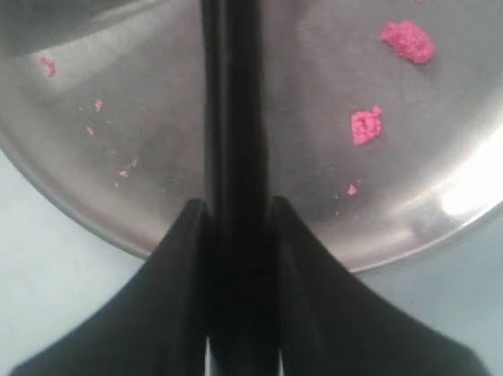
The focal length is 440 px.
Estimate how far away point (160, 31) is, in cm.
18.4
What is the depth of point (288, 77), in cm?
17.9
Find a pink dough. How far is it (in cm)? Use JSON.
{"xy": [407, 39], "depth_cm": 16.8}
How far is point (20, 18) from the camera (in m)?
0.19
